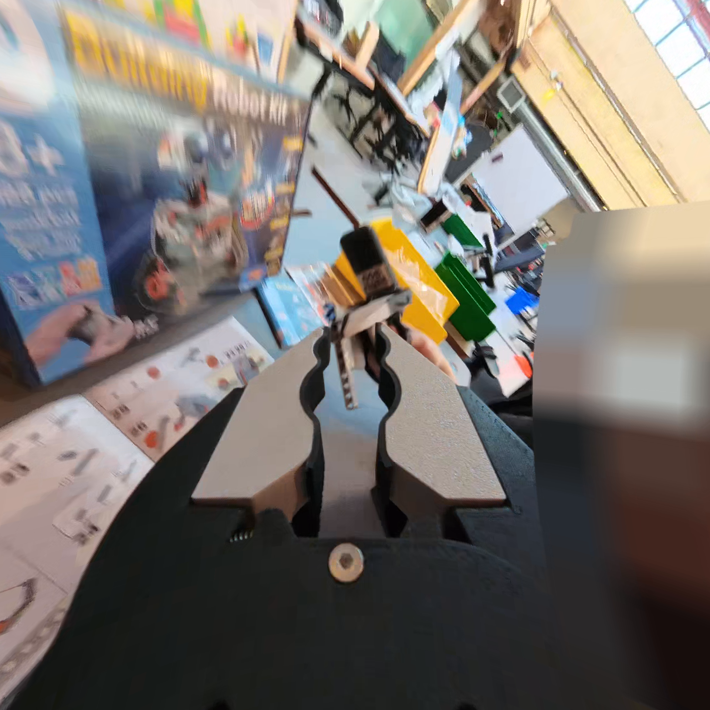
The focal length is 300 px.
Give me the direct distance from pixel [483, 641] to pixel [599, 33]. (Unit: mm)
Roughly 7182 mm.

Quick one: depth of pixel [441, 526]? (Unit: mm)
I'd say 65 mm.

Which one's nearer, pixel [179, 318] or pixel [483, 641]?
Pixel [483, 641].

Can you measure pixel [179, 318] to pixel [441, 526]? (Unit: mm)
roughly 333 mm

